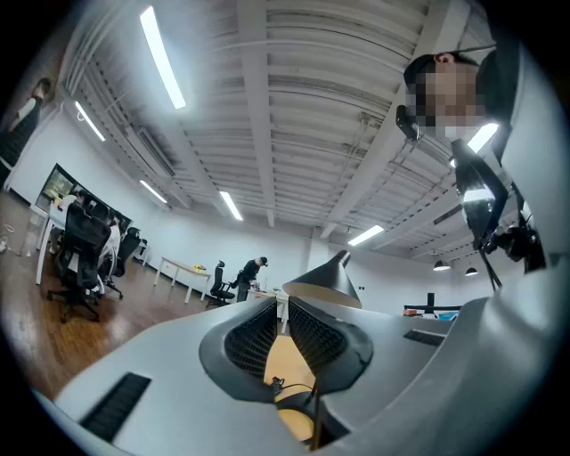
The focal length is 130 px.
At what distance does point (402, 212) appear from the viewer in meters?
2.391

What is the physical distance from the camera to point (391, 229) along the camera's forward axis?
3016 mm

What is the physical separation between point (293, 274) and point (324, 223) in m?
1.720

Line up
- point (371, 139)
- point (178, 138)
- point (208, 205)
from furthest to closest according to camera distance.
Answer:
point (208, 205)
point (178, 138)
point (371, 139)

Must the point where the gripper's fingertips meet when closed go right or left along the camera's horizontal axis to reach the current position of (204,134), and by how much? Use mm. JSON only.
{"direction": "left", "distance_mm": 1359}

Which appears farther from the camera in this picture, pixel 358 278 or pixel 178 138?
pixel 358 278

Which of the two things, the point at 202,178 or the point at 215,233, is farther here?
the point at 215,233

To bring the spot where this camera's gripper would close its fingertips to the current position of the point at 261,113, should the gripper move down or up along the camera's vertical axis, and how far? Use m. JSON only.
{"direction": "up", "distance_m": 1.455}

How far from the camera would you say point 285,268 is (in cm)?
374.8

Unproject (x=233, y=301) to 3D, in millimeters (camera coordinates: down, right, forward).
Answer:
(2034, -1291, 3324)

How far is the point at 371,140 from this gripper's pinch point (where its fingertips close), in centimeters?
218.0

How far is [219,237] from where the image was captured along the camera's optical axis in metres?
3.992

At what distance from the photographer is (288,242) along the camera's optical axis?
157.89 inches

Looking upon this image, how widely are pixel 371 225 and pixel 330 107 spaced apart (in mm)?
3048

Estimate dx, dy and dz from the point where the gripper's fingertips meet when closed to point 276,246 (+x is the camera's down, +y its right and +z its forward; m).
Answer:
(0.503, -0.138, 3.850)

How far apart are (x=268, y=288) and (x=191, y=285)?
1.948m

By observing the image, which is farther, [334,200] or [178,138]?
[334,200]

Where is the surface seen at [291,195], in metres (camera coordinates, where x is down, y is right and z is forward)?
(-0.735, 0.246, 3.029)

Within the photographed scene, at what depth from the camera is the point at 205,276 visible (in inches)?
110.61

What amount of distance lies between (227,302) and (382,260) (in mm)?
4865

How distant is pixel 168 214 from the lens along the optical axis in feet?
13.634

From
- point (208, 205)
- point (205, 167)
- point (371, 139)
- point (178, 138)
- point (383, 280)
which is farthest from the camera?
point (208, 205)

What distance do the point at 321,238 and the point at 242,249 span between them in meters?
2.372

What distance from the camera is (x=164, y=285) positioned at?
2589 mm

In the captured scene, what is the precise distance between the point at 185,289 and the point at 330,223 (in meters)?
4.241

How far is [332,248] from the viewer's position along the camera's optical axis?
154.49 inches

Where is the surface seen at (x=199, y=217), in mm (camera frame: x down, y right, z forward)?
(-333, -2779, 4176)
